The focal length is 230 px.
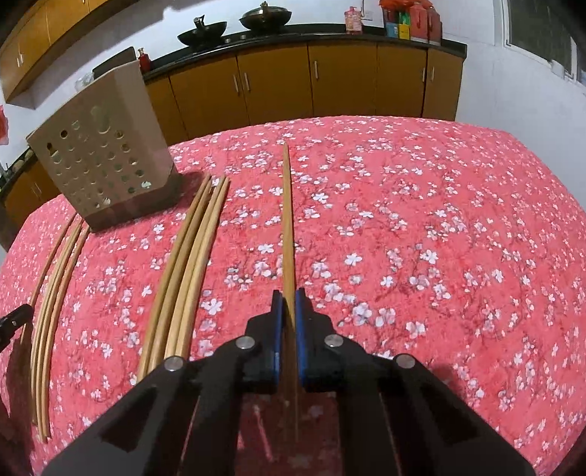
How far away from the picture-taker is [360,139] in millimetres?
254

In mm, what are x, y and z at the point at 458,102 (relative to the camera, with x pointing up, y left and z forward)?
(1028, -1261, 1191)

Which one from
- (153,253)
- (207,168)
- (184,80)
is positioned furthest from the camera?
(184,80)

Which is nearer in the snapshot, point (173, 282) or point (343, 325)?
point (343, 325)

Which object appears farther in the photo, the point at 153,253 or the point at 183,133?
the point at 183,133

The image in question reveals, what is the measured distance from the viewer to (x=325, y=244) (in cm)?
15.5

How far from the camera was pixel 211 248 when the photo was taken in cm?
16.2

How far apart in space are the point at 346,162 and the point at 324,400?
0.20 meters

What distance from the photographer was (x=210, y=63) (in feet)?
2.92

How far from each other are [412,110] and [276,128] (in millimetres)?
1465

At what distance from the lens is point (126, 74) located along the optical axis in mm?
108

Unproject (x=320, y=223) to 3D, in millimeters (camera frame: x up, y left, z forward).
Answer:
(11, -20, 168)

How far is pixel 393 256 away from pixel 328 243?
4.5 centimetres

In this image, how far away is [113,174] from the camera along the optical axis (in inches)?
6.26

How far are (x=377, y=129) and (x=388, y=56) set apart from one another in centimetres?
124.0

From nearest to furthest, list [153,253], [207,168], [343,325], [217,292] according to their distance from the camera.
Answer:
1. [343,325]
2. [217,292]
3. [153,253]
4. [207,168]

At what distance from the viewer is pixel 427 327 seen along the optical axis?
0.356ft

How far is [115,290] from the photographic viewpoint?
0.14 metres

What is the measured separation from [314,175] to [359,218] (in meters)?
0.07

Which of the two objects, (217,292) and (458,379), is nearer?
(458,379)

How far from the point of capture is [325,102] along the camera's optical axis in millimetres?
1180

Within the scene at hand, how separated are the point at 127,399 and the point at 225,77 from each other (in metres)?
1.32

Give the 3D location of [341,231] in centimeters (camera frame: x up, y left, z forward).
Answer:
(0.5, -3.4, 16.2)
